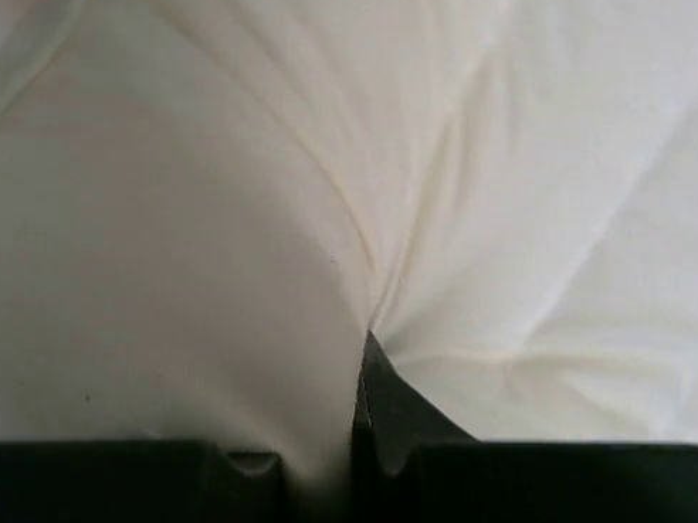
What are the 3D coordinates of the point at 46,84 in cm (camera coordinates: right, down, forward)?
(-10.9, -6.4, 19.6)

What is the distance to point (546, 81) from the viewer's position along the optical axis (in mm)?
251

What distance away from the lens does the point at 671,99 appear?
0.266 metres

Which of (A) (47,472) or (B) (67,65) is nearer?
(A) (47,472)

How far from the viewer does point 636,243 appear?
271 millimetres

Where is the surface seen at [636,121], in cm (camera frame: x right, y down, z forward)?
(13.6, -6.6, 26.4)

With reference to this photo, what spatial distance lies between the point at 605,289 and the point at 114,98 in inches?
9.04

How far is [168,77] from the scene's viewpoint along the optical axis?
0.639 feet

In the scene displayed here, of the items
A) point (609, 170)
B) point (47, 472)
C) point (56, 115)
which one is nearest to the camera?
point (47, 472)

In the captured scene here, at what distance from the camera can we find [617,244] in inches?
10.58

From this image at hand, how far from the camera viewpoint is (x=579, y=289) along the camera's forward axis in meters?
0.266

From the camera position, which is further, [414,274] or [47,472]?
[414,274]

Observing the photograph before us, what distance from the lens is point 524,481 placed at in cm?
3.3

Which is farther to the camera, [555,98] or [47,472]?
[555,98]

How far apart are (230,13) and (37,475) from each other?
201 mm

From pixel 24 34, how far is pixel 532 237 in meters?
0.226

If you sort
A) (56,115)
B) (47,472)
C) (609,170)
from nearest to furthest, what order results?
(47,472), (56,115), (609,170)

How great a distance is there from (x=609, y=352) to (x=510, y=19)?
0.539 ft

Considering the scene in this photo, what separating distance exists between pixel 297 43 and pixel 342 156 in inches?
1.84

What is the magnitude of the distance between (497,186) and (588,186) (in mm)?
47

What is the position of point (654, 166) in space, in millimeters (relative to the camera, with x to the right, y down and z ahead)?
(147, -46, 269)

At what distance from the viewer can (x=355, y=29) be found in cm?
22.1

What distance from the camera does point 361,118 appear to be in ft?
0.743
